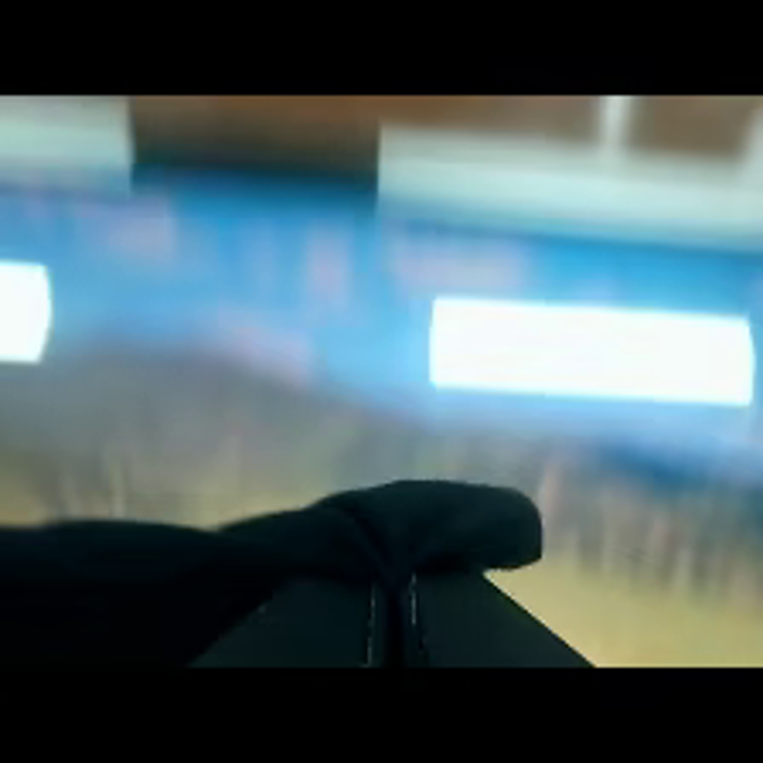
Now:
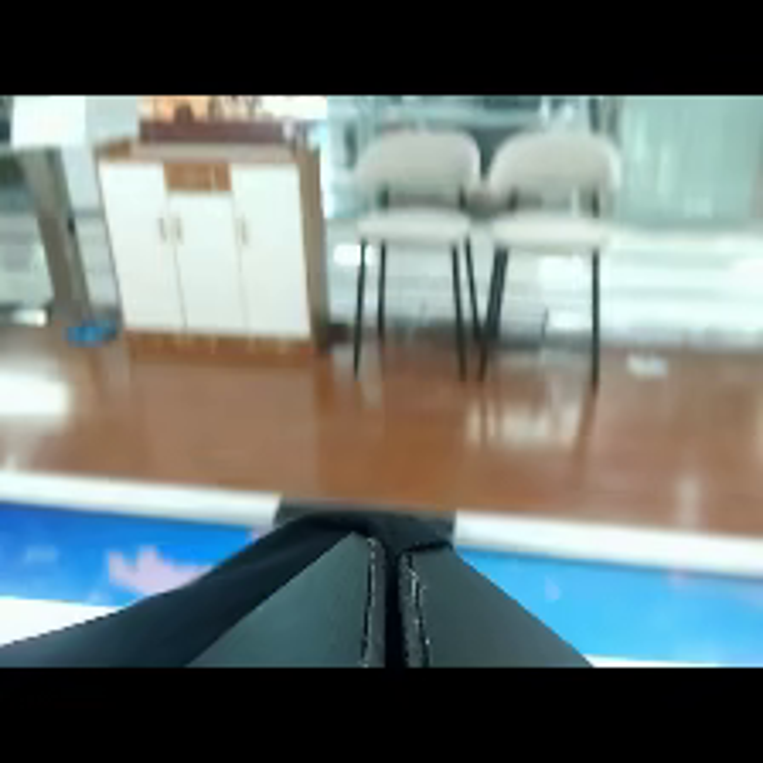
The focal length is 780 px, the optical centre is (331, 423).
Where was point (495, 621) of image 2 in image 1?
on the gripper
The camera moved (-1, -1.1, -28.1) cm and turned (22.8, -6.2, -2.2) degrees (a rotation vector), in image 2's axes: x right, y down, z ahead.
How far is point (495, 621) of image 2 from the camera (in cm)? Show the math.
Same point in image 1: it moves with the camera, so can't triangulate
Depth ≈ 11.6 cm
